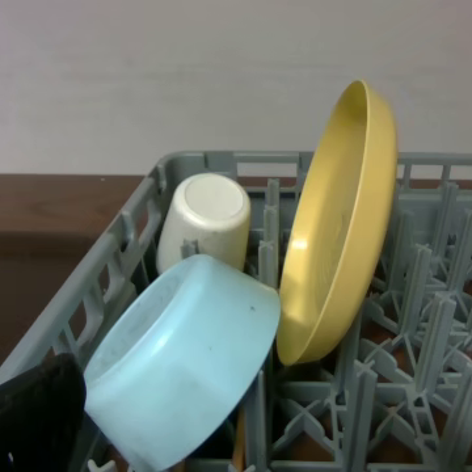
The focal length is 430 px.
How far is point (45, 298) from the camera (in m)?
0.378
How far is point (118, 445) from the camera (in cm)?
19.8
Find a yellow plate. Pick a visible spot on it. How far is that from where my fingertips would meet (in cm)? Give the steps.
Where the fingertips would meet: at (283, 390), depth ≈ 9.5 cm
Yellow plate: at (350, 241), depth ≈ 19.0 cm
Ahead = object depth − fingertip depth = 19.0 − 9.5 = 9.5 cm
Right of the fingertips ≈ 3.0 cm
Down from the fingertips ≈ -3.1 cm
Total distance = √(ahead² + right² + down²) = √(9.5² + 3.0² + (-3.1)²) = 10.4 cm
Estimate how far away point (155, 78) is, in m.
0.560
